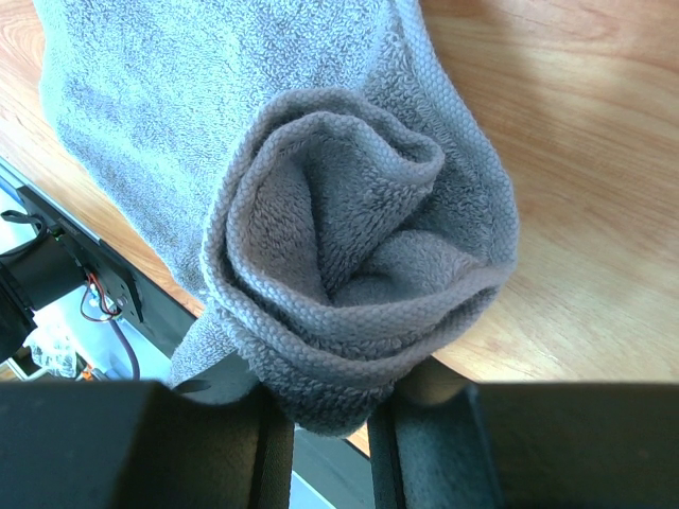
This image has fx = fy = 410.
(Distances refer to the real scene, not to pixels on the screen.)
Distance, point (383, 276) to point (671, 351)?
8.5 centimeters
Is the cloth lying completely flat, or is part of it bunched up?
Part of it is bunched up into folds between the gripper's jaws.
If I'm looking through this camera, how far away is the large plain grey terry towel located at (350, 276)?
11.0 centimeters
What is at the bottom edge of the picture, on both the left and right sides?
The dark jaws of a gripper
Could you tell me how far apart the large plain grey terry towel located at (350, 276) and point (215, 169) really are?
9.4 centimeters
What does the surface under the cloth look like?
It is a light brown surface with a wood grain.
